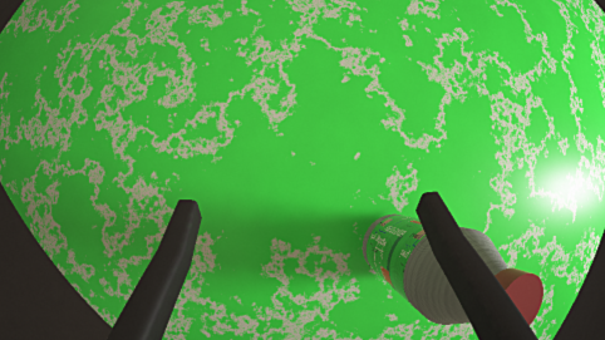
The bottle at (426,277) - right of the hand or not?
yes
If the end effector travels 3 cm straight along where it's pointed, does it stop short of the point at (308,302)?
yes
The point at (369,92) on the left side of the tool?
no
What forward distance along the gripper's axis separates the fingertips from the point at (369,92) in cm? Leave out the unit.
18.8
